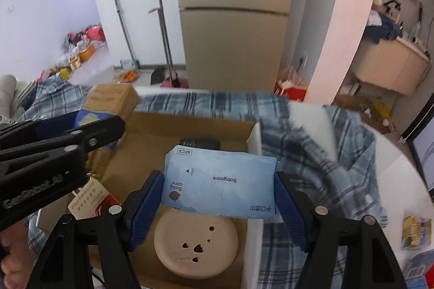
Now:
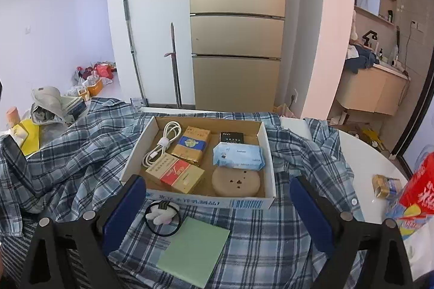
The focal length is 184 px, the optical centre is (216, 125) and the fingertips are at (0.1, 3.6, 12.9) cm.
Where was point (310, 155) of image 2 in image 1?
[335, 205]
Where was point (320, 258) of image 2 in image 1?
out of view
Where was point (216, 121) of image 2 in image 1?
[177, 120]
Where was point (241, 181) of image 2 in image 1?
[203, 247]
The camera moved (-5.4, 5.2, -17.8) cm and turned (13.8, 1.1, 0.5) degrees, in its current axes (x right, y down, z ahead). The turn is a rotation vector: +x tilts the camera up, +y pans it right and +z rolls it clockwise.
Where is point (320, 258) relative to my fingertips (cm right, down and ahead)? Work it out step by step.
Same point in image 1: out of view, so can't triangulate
Depth by eye ≈ 17.3 cm
Right of the camera ≈ 14.3 cm
Down from the camera ≈ 18.3 cm
Offset = (right, down, depth) − fingertips = (14.3, 18.3, 17.3) − (0.1, 3.6, 12.9) = (14.2, 14.7, 4.4) cm
Between the fingers? no
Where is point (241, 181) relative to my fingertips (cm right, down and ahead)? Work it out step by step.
Same point in image 1: (203, 247)
Lens distortion: too large to triangulate
Depth by eye ≈ 29.1 cm
Right of the camera ≈ 4.2 cm
Down from the camera ≈ 9.2 cm
Offset = (right, down, depth) − fingertips = (4.2, 9.2, 29.1) − (0.1, 3.6, 12.9) = (4.1, 5.6, 16.2) cm
Between the fingers? no
